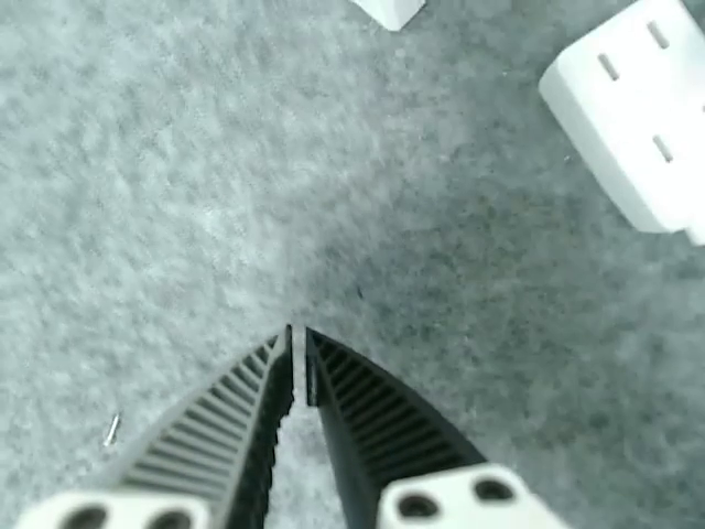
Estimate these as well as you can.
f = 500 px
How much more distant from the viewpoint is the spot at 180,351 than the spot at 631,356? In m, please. 0.024 metres.
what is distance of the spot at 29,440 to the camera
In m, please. 0.158 metres.
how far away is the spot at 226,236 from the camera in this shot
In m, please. 0.149 metres.
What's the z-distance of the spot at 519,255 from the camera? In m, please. 0.133 metres.
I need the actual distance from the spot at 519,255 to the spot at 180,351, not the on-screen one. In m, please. 0.102 metres.
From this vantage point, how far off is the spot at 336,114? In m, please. 0.144 metres.
